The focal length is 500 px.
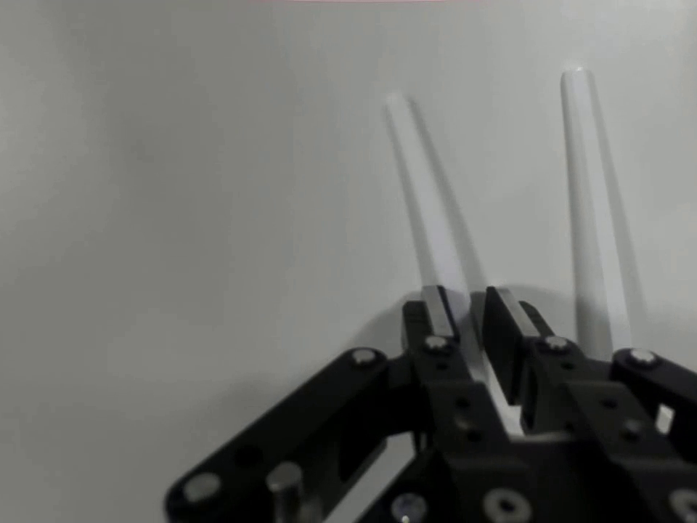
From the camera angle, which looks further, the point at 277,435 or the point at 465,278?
the point at 465,278

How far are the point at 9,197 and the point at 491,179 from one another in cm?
15.7

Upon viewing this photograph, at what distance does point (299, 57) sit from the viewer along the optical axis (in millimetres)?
155

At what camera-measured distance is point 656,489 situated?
0.070 meters

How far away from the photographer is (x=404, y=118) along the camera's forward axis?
157 mm

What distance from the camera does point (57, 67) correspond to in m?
0.158

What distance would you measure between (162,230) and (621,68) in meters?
0.155

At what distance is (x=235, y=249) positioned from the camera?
16.6 centimetres

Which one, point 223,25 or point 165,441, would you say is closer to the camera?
point 223,25

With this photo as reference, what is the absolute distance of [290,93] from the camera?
0.157 m

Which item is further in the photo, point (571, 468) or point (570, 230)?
point (570, 230)

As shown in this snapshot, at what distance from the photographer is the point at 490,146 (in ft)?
0.515

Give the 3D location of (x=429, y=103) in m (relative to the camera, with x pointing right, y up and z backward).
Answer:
(0.026, 0.050, -0.155)

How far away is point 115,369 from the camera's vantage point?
0.578 ft

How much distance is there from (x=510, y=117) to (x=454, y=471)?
11.6 centimetres

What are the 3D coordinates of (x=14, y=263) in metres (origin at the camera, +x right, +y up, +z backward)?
(-0.111, -0.001, -0.170)

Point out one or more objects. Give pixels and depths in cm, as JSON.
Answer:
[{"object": "white spoon", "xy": [427, 195], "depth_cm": 16.1}]

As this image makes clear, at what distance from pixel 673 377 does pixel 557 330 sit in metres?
0.057
